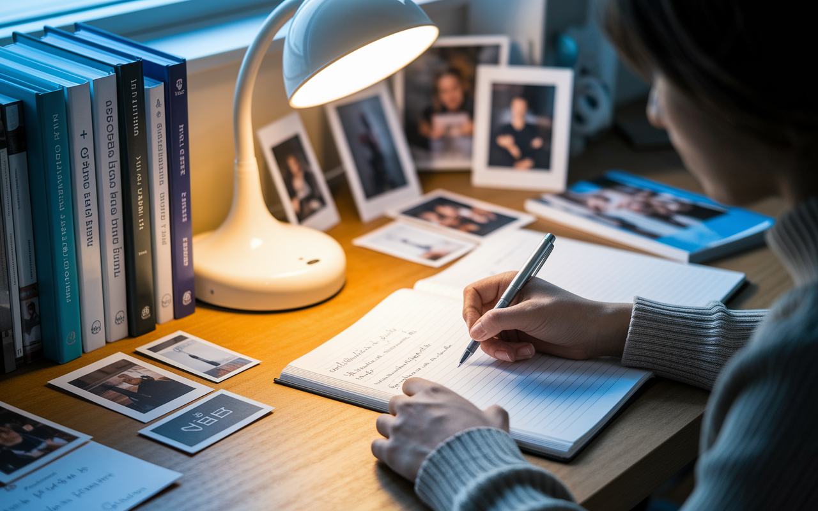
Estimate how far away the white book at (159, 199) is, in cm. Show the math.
Edges: (154, 79), (165, 322)
Physical size ≈ 32.0 cm
Apparent size = √((165 - 154)² + (322 - 79)²) = 243 px
Focal length ≈ 760 px
Distance = focal length × physical size / apparent size = 760 × 32.0 / 243 = 100.1 cm
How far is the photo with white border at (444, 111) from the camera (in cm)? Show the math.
Edges: (450, 36), (450, 169)
Physical size ≈ 28.1 cm
Apparent size = 169 - 36 = 133 px
Distance = focal length × physical size / apparent size = 760 × 28.1 / 133 = 160.6 cm
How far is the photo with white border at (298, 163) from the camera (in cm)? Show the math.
Edges: (279, 119), (321, 230)
Physical size ≈ 20.7 cm
Apparent size = √((321 - 279)² + (230 - 119)²) = 119 px
Distance = focal length × physical size / apparent size = 760 × 20.7 / 119 = 132.2 cm
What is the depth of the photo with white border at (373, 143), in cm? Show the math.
Edges: (354, 93), (393, 207)
Physical size ≈ 22.8 cm
Apparent size = √((393 - 354)² + (207 - 93)²) = 120 px
Distance = focal length × physical size / apparent size = 760 × 22.8 / 120 = 144.4 cm
